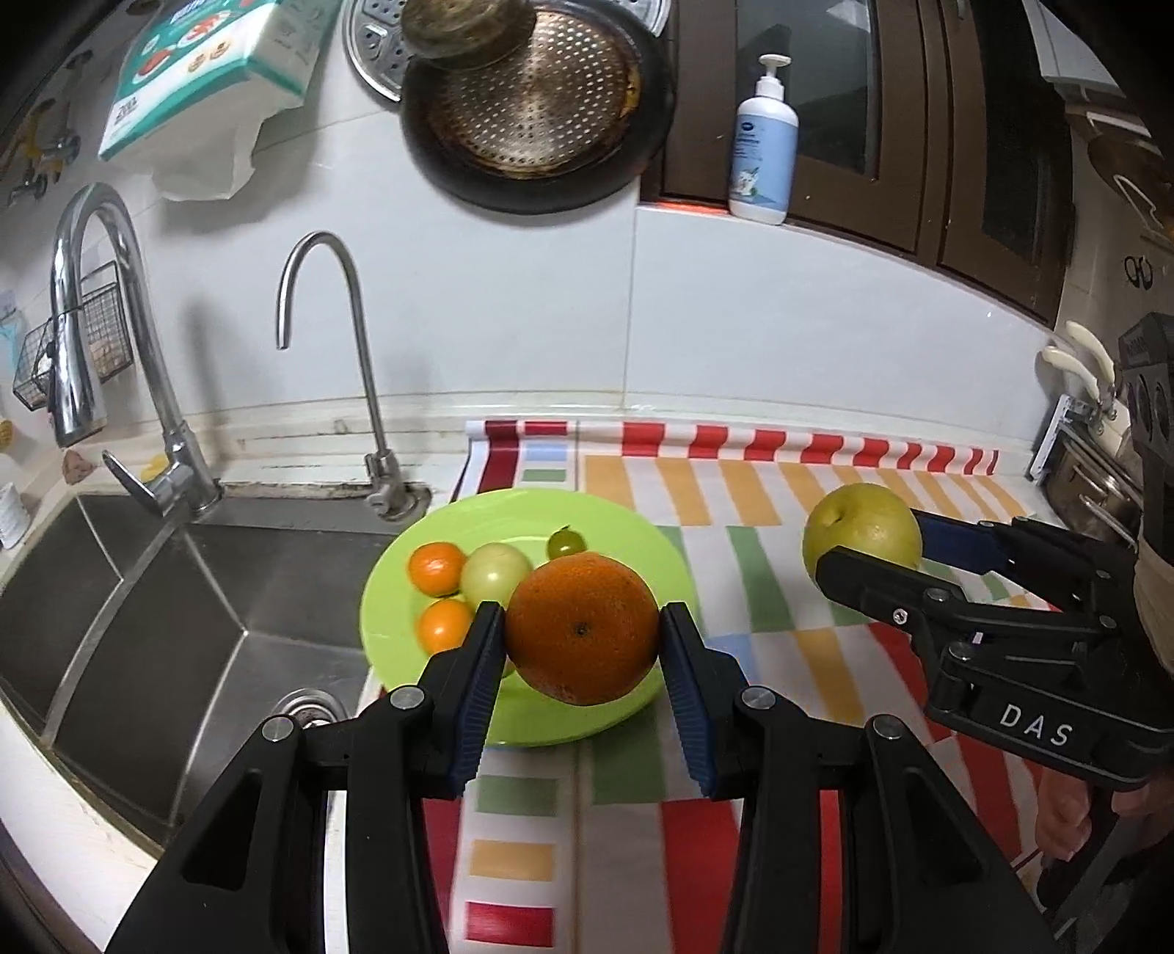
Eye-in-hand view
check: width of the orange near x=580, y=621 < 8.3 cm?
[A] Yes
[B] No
A
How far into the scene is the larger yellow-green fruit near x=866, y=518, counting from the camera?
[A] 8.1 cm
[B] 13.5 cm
B
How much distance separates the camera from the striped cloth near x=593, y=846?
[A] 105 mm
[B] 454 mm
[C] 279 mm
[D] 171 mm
D
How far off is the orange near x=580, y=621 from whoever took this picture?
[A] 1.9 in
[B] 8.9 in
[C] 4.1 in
C
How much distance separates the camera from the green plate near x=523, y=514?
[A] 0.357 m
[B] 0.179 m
A
